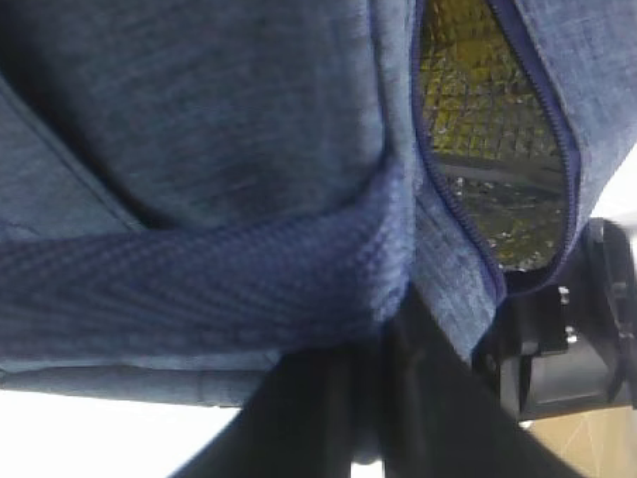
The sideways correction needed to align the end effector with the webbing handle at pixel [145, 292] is 3.0 centimeters to the left.
